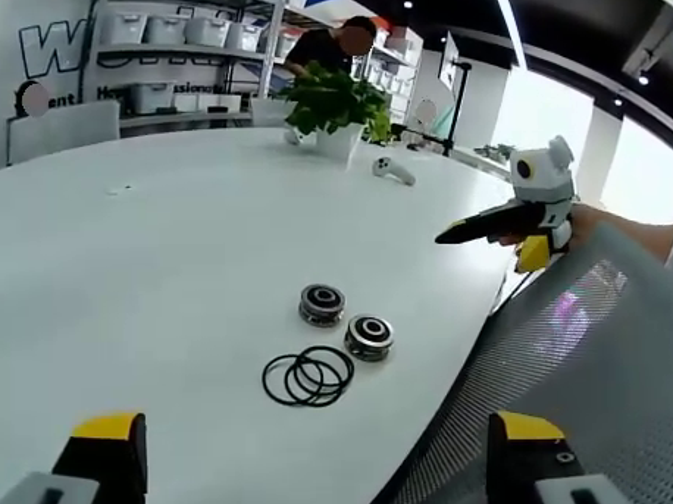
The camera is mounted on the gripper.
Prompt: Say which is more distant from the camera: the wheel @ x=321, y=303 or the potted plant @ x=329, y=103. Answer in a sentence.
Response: I'd go with the potted plant.

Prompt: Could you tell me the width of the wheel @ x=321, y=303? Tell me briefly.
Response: Looks like 4.0 centimetres.

